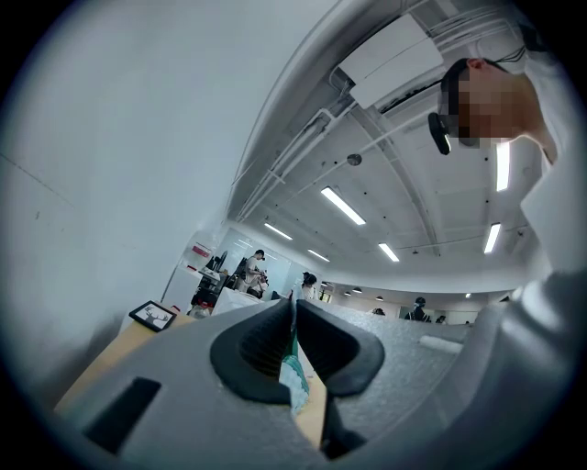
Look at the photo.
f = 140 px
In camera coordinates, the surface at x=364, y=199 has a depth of 325.8 cm.
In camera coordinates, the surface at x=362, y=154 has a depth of 225.6 cm.
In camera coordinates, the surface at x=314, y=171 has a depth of 312.6 cm.
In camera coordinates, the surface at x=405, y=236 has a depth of 364.8 cm.
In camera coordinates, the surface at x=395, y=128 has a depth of 116.6 cm.
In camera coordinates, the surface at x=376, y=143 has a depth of 179.9 cm.
